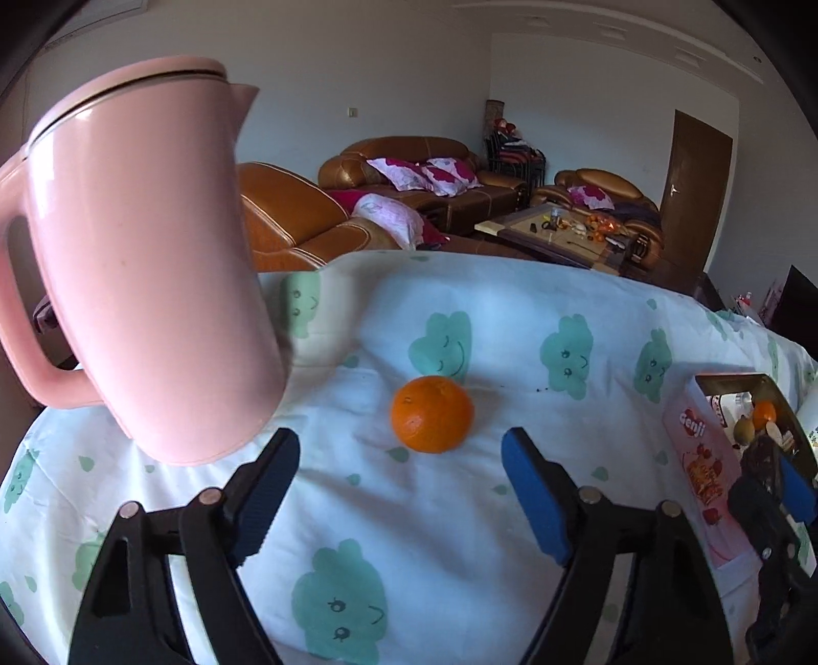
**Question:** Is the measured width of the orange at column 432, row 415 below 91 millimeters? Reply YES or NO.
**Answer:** YES

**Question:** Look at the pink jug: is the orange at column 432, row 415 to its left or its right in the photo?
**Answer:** right

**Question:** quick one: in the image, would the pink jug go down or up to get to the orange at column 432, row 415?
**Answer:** down

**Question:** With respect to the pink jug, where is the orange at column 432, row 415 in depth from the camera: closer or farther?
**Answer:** farther

